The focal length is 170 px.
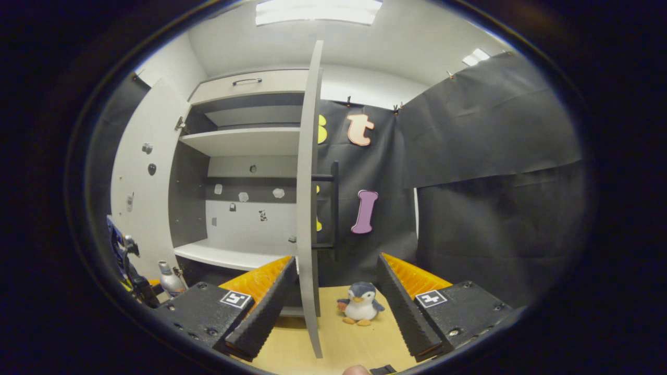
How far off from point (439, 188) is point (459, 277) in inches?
23.41

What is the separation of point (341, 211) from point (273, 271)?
92.6 cm

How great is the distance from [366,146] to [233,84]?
3.036ft

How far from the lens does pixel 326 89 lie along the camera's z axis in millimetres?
1300

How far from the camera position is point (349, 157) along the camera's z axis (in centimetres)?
107.3

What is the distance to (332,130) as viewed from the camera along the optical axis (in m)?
1.087

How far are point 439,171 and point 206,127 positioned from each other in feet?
3.902

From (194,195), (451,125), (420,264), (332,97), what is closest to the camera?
(194,195)

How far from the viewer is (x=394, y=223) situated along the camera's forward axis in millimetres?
1068

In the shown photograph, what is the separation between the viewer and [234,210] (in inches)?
24.35

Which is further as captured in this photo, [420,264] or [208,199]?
[420,264]

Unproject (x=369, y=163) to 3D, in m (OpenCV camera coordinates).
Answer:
(0.246, -0.210, 1.089)

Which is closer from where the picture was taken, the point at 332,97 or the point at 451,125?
the point at 451,125

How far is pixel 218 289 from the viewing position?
0.206 feet

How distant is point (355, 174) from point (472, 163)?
0.717 metres

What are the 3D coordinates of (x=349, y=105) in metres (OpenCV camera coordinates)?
(0.131, -0.761, 1.145)

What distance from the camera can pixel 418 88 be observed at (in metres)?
1.570

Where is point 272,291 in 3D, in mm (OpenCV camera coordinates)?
(-40, 76, 86)

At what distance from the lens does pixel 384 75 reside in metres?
1.523

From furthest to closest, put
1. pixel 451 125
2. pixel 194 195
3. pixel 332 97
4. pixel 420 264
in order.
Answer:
1. pixel 332 97
2. pixel 420 264
3. pixel 451 125
4. pixel 194 195

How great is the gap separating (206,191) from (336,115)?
1.019m

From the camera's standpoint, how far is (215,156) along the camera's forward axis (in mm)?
611
